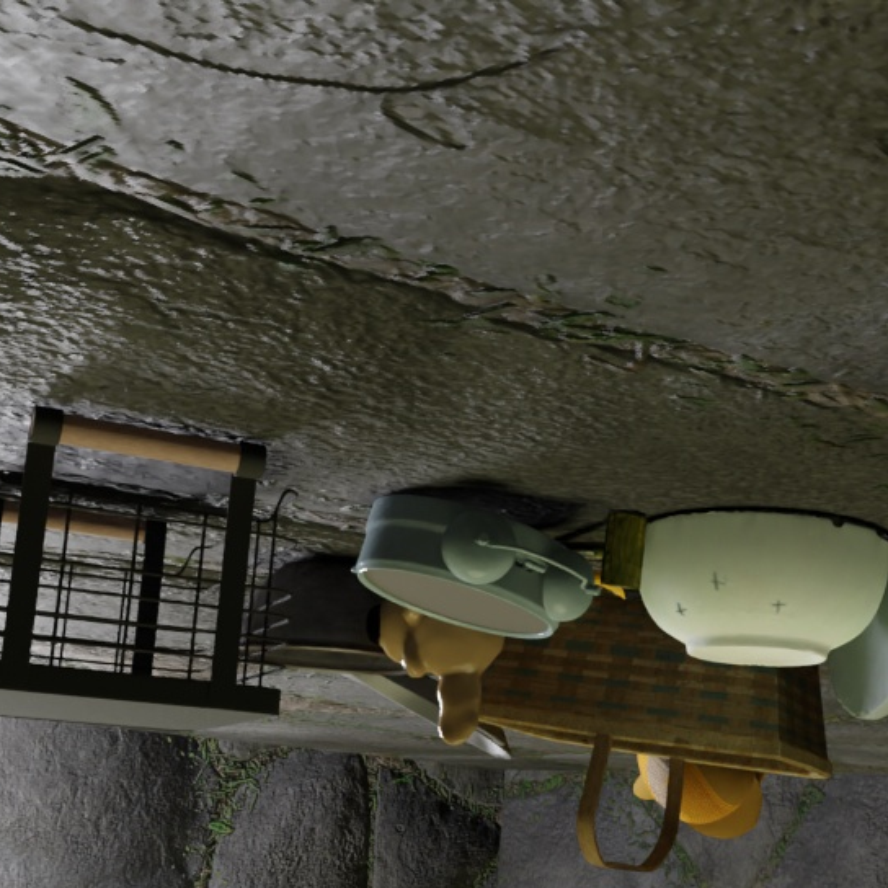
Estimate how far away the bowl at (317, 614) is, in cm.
106.9
